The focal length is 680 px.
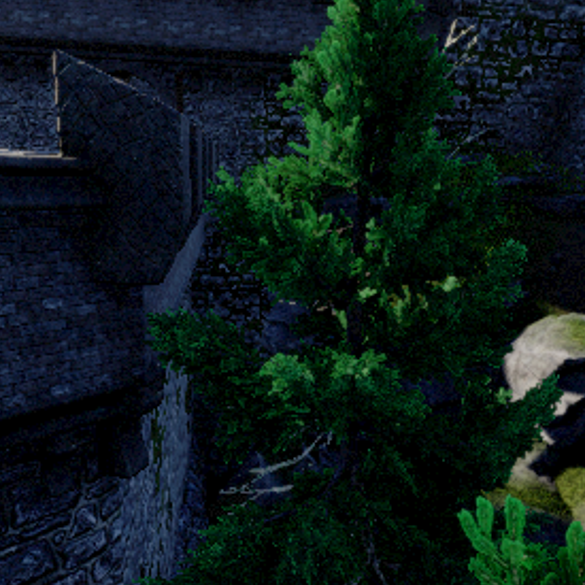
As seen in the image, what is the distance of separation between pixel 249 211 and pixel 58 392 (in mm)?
2921

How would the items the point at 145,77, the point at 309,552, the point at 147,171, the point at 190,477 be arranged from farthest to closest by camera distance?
the point at 145,77
the point at 190,477
the point at 147,171
the point at 309,552

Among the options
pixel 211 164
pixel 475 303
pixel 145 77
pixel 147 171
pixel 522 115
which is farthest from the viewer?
pixel 522 115

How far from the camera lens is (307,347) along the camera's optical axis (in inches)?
317

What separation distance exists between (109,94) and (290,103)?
192cm

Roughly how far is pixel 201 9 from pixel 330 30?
18201 millimetres

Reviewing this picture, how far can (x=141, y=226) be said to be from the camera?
7627 millimetres

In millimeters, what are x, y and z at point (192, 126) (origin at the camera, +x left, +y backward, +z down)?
(1427, -10408, -2284)

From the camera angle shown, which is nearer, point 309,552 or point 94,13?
point 309,552

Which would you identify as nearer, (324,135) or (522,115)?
(324,135)

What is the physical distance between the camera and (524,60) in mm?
28098

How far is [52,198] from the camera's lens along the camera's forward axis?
7039mm

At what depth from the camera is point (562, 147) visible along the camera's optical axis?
28.1m

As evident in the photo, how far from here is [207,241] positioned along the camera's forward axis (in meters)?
25.6

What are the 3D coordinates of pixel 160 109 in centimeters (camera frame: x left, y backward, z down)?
(134, -745, -180)

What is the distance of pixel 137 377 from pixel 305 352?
2077 millimetres

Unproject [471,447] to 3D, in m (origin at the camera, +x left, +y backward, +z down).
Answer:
(-1.99, -7.32, 1.75)

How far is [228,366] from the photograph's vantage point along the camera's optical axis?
7304 millimetres

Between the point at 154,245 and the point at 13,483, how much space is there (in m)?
3.23

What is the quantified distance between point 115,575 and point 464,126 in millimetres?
23681

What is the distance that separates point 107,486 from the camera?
8.90 meters

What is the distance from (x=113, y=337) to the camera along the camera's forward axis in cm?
800

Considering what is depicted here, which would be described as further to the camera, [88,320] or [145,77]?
[145,77]
